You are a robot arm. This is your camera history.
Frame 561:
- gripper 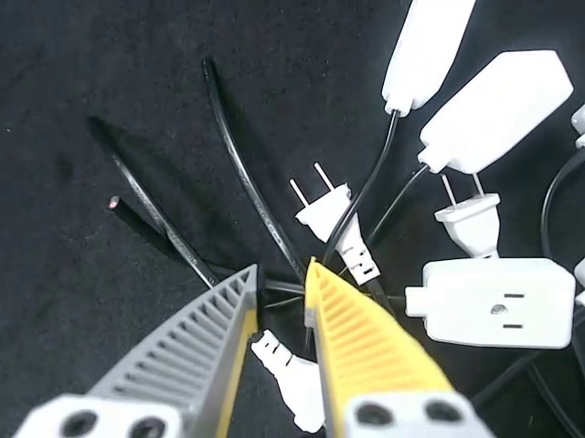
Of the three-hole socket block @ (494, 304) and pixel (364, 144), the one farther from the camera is pixel (364, 144).
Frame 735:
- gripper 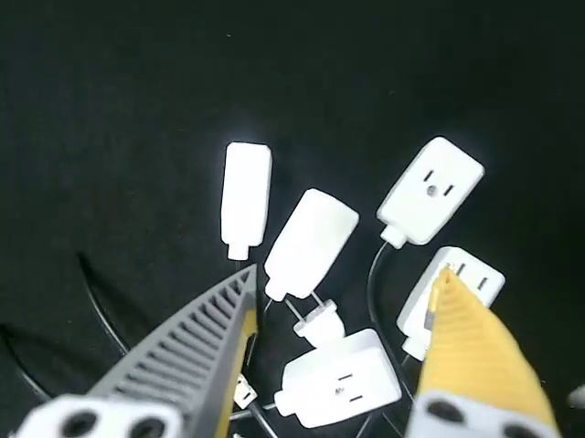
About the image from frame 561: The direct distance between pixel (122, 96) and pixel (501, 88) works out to 6.2 in.
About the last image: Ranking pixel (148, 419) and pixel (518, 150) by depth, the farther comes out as pixel (518, 150).
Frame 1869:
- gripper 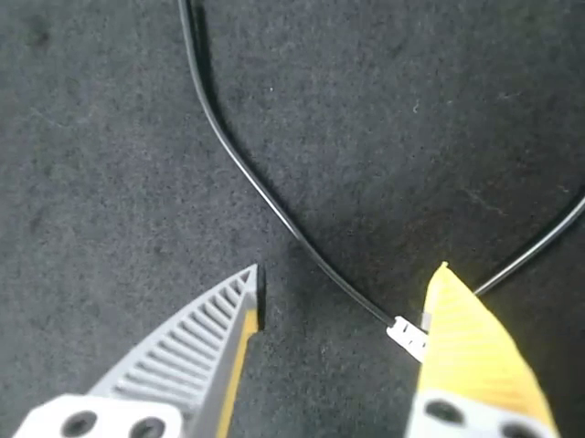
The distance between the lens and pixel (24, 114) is 5.7 in.
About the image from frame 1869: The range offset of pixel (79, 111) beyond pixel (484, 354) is 1.8 in.
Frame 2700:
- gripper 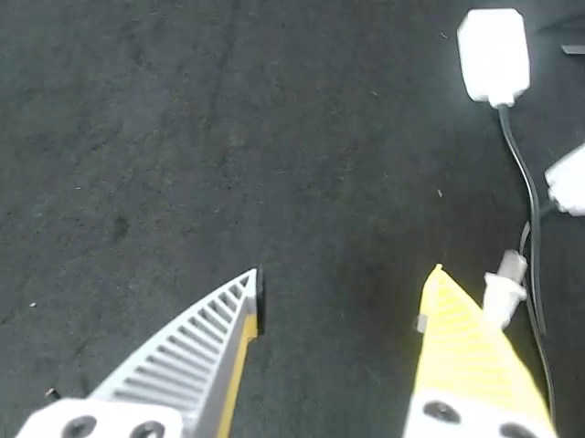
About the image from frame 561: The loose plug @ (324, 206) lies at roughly 6.5 in from the camera.
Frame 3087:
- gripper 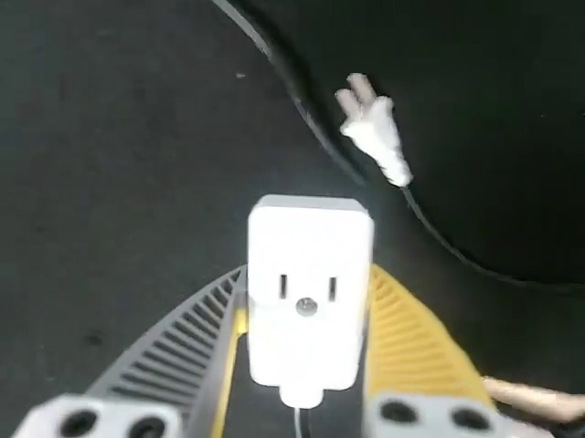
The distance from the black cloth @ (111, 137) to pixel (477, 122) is 6.7 in.
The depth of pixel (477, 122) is 7.4 in.
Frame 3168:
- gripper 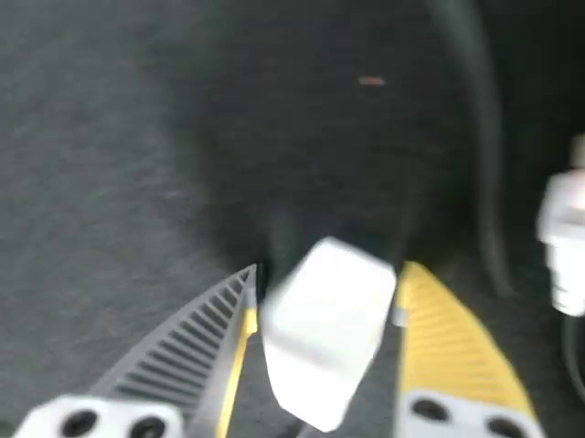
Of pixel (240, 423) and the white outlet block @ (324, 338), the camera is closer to the white outlet block @ (324, 338).
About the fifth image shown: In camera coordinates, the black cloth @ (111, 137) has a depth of 7.8 in.
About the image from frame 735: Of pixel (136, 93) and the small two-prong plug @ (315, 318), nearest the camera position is the small two-prong plug @ (315, 318).
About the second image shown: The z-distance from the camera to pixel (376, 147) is 9.0 in.
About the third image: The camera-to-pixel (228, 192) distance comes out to 5.5 in.
